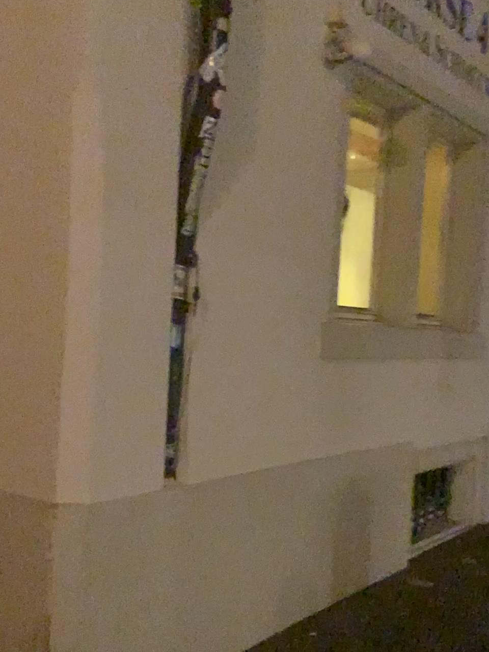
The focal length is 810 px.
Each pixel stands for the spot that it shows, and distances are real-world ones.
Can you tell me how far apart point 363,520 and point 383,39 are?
245 centimetres

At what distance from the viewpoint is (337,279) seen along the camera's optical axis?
15.4ft

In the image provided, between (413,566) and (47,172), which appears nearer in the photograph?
(47,172)

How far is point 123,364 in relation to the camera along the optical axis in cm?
274

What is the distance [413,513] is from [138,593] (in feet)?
7.67

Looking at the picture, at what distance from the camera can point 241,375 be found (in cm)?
330

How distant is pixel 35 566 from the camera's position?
2.65 metres

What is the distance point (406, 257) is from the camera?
456cm

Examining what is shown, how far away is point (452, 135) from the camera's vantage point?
188 inches

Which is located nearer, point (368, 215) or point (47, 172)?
point (47, 172)

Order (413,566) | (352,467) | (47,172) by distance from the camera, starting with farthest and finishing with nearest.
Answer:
(413,566), (352,467), (47,172)

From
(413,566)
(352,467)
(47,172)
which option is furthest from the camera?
(413,566)

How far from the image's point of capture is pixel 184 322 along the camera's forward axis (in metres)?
3.02

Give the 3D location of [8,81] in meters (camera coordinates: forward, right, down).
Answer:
(2.83, -0.80, -0.83)

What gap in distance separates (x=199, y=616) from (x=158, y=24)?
2179mm

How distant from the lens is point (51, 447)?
2633 mm

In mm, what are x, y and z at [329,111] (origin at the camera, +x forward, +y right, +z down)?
(3751, 390, -973)

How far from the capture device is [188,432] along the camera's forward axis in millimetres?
3055

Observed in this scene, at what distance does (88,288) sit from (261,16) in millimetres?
1407

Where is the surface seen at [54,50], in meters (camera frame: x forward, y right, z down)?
(2.68, -0.61, -0.89)

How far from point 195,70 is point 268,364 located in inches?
47.6

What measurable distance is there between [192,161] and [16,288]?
776 mm
